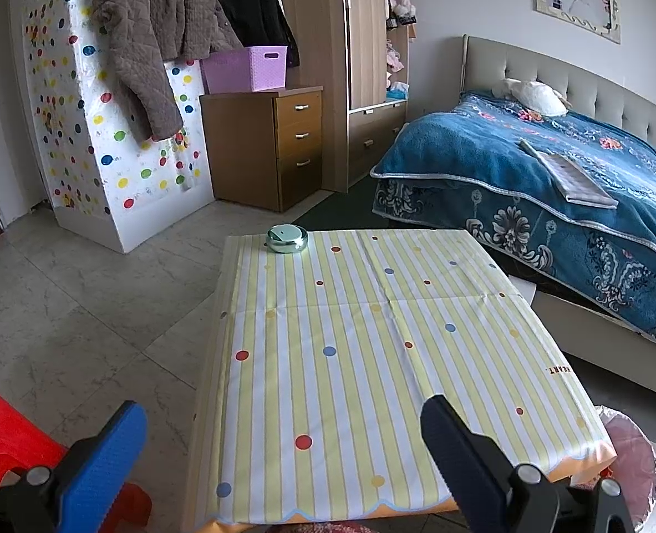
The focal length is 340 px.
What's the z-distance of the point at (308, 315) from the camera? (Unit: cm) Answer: 42.9 cm or so.
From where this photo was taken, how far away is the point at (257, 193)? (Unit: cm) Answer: About 164.6 cm from the camera.
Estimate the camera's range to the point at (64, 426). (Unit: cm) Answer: About 64.8 cm.
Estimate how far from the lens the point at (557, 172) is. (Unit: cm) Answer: Roughly 64.5 cm from the viewpoint.
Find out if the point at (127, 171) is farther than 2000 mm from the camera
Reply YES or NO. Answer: NO
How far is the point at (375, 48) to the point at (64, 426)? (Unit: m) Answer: Around 2.278 m.
